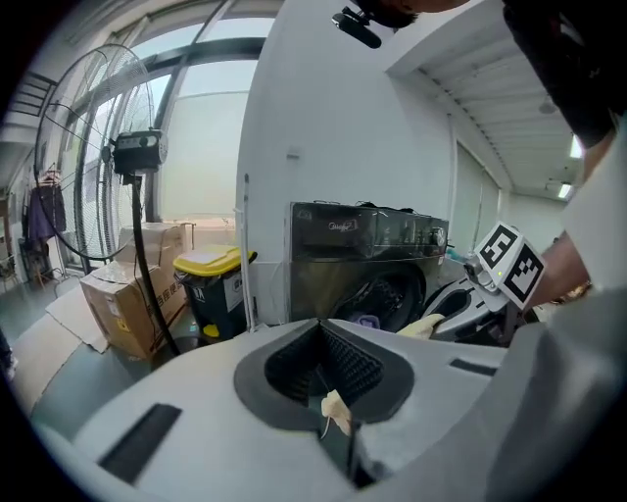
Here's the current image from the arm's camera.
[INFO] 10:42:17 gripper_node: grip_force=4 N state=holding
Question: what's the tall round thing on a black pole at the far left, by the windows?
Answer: It's a large pedestal fan with a wire cage.

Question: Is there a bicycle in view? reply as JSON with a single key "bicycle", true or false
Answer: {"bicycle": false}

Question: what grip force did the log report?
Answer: The log reported a grip force of 4 N.

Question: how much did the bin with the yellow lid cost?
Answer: Can't tell from the photo.

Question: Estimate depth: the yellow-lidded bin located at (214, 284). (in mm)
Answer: 650

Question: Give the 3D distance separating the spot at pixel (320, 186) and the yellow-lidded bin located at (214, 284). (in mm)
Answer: 915

